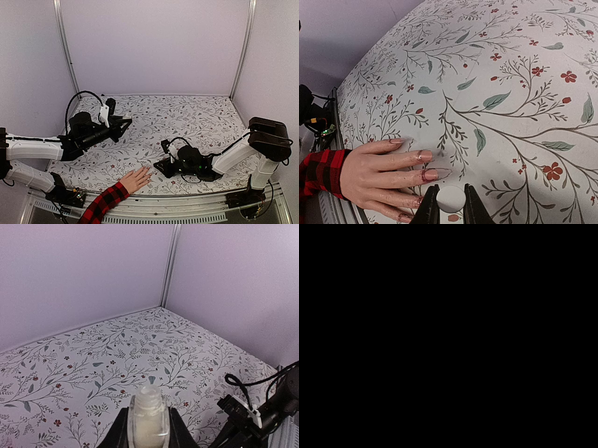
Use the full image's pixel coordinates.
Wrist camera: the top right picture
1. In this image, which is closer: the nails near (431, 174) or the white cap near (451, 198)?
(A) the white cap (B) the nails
A
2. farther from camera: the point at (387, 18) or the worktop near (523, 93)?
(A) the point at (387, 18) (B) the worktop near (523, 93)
A
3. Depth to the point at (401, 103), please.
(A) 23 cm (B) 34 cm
A
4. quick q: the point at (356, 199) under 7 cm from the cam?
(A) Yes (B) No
B
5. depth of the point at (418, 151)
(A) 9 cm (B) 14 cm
B
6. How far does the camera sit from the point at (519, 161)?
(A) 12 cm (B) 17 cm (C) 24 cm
A
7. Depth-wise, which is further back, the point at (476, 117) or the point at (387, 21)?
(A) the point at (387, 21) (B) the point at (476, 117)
A
